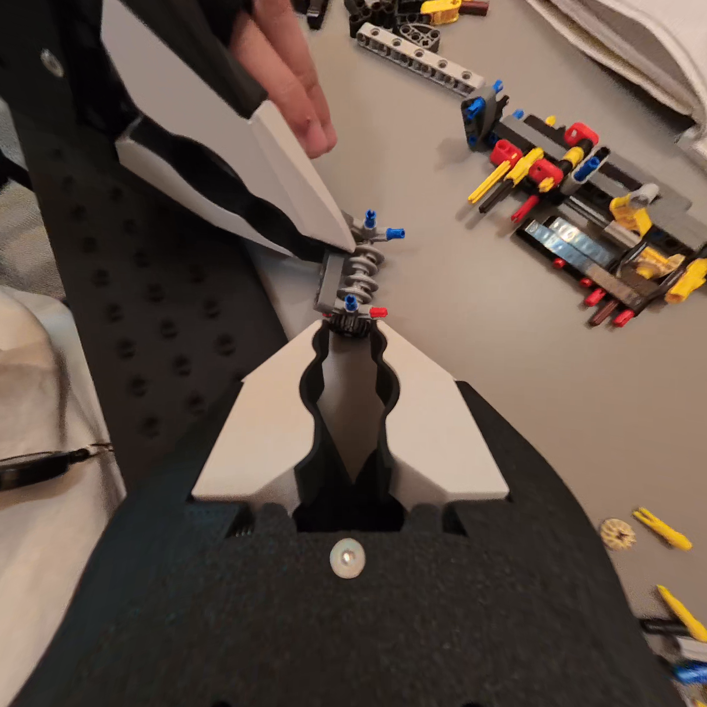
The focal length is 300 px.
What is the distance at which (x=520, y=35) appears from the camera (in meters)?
0.181

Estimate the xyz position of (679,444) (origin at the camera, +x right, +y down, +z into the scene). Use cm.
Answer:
(15.2, 4.2, 13.8)

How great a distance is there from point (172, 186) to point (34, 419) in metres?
0.138

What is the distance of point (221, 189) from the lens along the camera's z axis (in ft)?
0.427

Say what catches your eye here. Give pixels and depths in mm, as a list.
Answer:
- bench (440, 344): 157 mm
- small lego assembly (359, 267): 147 mm

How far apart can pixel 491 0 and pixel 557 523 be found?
0.289m

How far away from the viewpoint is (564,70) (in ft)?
0.572

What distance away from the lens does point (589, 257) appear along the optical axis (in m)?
0.148

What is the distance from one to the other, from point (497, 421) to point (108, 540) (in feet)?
0.296

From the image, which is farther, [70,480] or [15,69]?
[70,480]

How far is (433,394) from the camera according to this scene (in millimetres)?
89

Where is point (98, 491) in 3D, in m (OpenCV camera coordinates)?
(-0.137, 0.074, 0.159)

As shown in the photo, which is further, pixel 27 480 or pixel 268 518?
pixel 27 480

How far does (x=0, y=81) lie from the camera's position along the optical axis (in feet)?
0.341

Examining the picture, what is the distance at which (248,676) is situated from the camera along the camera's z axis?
0.038 m

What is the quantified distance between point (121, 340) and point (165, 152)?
92 millimetres

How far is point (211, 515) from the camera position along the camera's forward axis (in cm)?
5.9

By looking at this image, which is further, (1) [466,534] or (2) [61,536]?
(2) [61,536]
